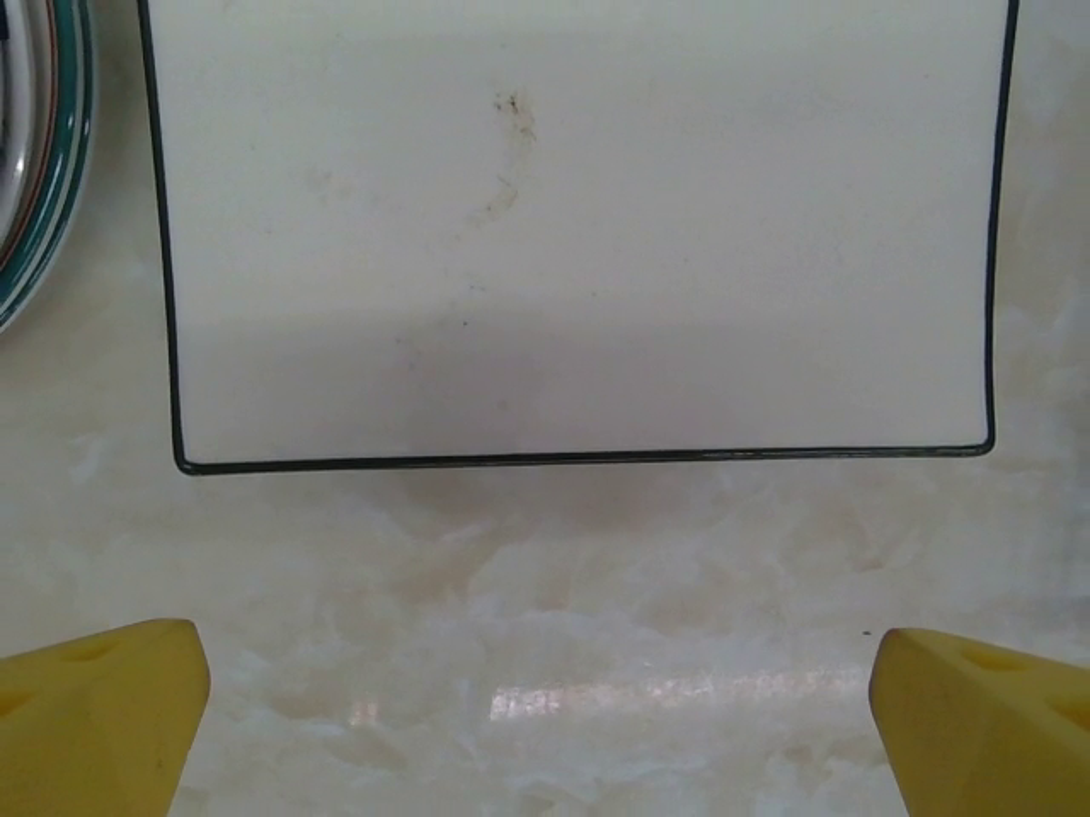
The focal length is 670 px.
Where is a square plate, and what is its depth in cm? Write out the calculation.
Pixel: (486, 230)
Edges: (162, 236), (995, 236)
Span in the image = 995 - 162 = 833 px
Actual span ≈ 21.7 cm
Distance from the camera = focal length · actual span / span in the image = 670 · 21.7 / 833 = 17.5 cm
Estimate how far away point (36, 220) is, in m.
0.164
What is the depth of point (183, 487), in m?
0.209
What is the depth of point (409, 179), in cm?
16.8
